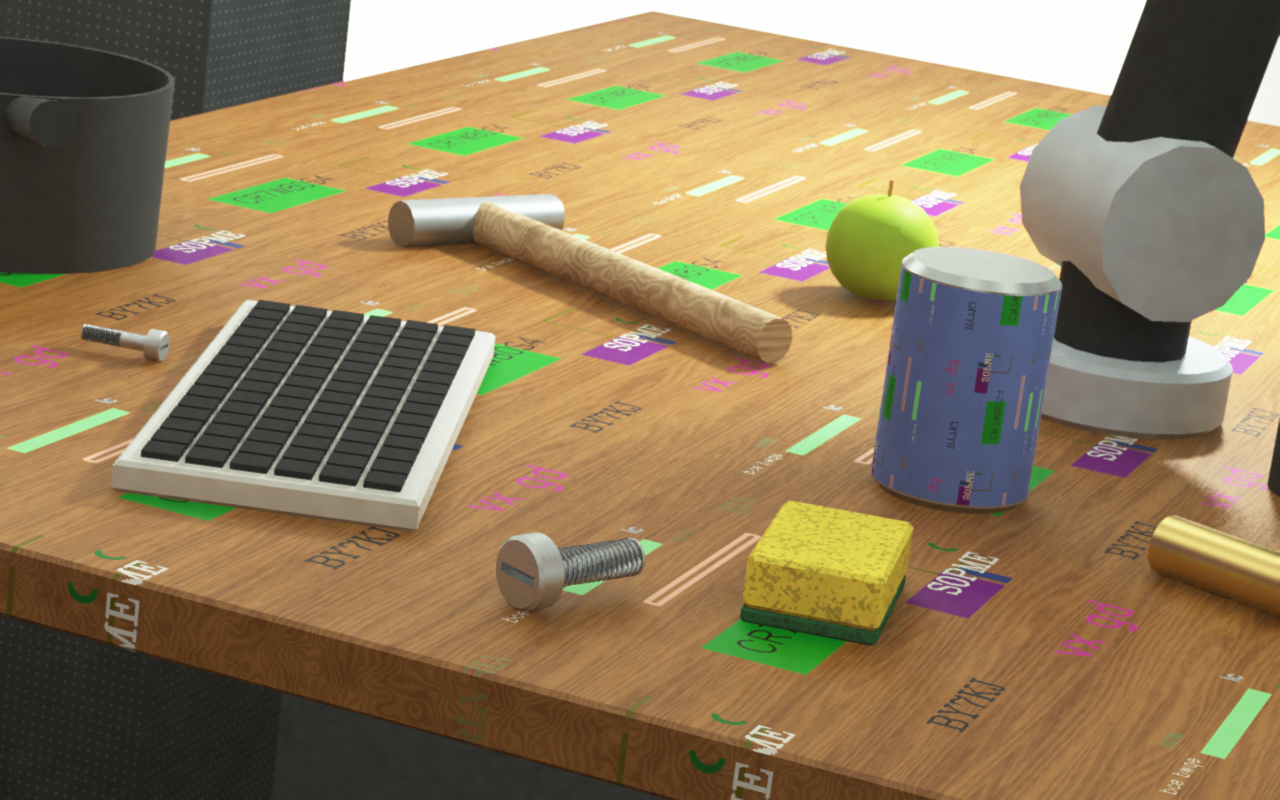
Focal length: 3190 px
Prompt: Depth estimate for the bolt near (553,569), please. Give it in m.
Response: I'd say 1.25 m.

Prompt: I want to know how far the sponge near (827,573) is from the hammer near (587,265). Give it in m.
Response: Around 0.55 m, point to point.

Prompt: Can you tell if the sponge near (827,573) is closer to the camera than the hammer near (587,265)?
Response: yes

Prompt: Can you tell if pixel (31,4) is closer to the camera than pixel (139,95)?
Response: no

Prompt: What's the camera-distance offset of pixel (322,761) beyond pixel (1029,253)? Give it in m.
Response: Roughly 1.35 m farther from the camera.

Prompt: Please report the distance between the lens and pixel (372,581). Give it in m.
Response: I'd estimate 1.27 m.

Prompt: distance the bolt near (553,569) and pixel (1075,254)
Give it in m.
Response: Approximately 0.49 m.

